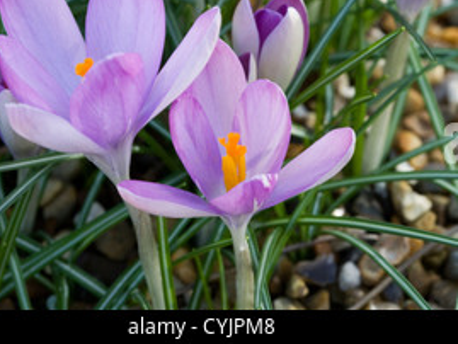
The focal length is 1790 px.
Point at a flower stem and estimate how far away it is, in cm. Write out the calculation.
Position in the image: (385, 116)
Edges: (368, 172), (404, 31)
Span in the image = sqrt((404 - 368)^2 + (172 - 31)^2) = 146 px
True span: about 3.3 cm
Distance from the camera = focal length * true span / span in the image = 1790 * 3.3 / 146 = 40.5 cm
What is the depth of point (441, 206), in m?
0.422
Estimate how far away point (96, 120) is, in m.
0.315
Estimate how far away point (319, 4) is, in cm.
43.8
